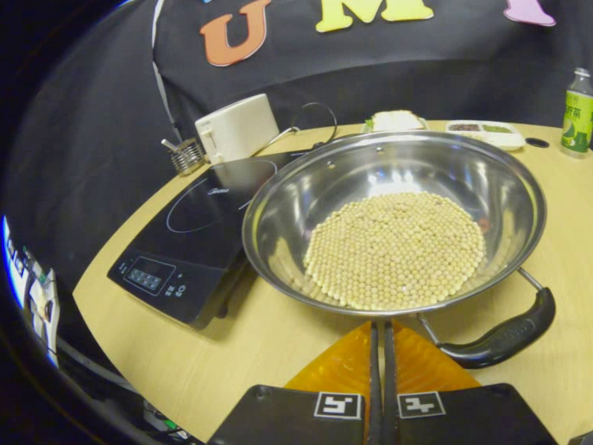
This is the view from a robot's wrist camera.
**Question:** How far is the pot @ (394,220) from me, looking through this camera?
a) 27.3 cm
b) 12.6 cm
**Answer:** a

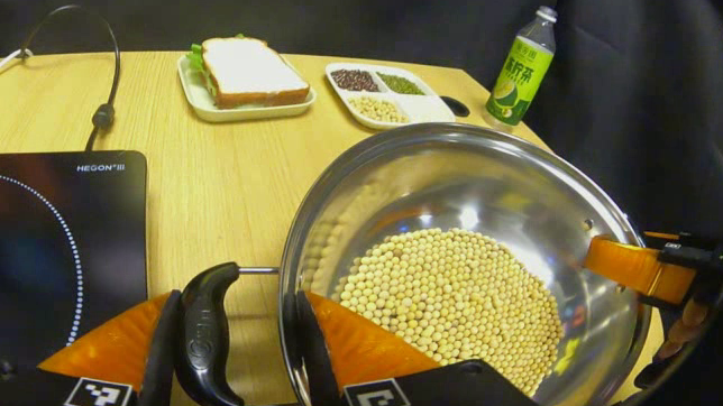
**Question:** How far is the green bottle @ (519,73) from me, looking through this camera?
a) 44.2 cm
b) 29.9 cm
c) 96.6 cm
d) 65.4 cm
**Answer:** a

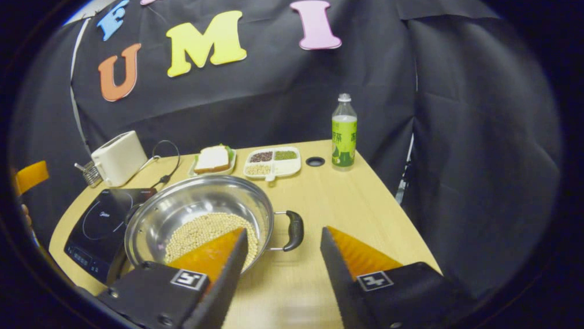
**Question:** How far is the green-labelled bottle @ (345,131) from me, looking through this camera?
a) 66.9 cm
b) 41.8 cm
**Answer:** b

